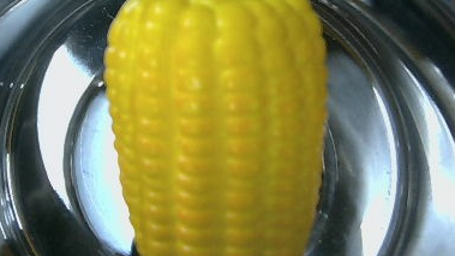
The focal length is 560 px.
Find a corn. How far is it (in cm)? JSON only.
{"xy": [215, 70], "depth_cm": 11.6}
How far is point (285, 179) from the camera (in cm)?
12.4
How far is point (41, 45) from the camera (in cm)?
25.8
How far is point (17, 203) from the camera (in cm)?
27.5
